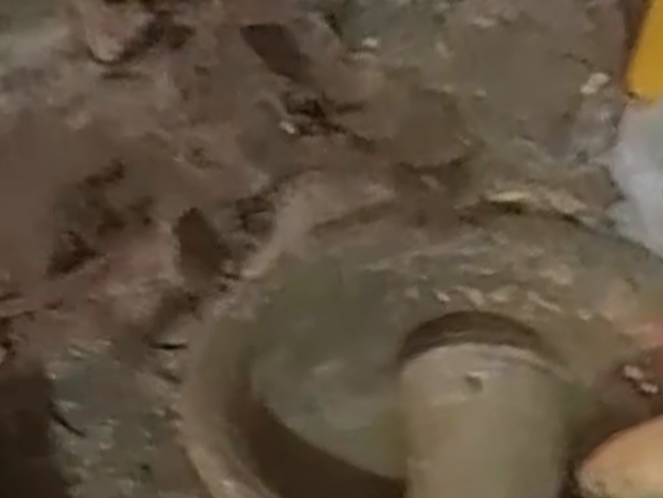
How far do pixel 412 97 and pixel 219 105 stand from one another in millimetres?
212

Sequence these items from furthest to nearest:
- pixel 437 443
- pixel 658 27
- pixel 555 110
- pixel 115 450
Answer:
pixel 555 110 → pixel 658 27 → pixel 115 450 → pixel 437 443

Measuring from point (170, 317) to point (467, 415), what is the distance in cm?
30.1

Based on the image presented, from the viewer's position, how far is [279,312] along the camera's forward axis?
548 millimetres

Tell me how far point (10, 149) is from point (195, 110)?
16.7 cm

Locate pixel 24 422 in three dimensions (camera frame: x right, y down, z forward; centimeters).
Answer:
(-20.1, 11.3, 68.0)

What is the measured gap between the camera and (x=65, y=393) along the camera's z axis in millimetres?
684

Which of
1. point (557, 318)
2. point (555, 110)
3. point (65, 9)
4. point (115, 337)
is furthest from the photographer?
point (65, 9)

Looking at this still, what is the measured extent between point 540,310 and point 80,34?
25.19 inches

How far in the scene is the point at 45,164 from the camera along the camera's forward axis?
915 mm

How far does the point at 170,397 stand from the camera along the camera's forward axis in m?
0.663

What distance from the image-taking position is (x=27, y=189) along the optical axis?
89.6cm

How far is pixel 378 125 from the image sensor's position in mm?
1034

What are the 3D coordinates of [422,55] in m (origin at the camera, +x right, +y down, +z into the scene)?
(0.084, -0.182, 1.036)

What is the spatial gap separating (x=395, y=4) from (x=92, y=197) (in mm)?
408

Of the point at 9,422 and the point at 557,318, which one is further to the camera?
the point at 9,422

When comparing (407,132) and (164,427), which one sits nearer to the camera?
(164,427)

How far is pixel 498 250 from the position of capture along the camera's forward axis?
55.9cm

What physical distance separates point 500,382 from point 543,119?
62.3 cm

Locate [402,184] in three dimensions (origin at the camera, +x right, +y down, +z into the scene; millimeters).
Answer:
(55, -51, 866)

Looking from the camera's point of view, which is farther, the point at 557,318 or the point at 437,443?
the point at 557,318

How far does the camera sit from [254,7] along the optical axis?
1.146m

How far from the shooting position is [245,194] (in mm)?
846
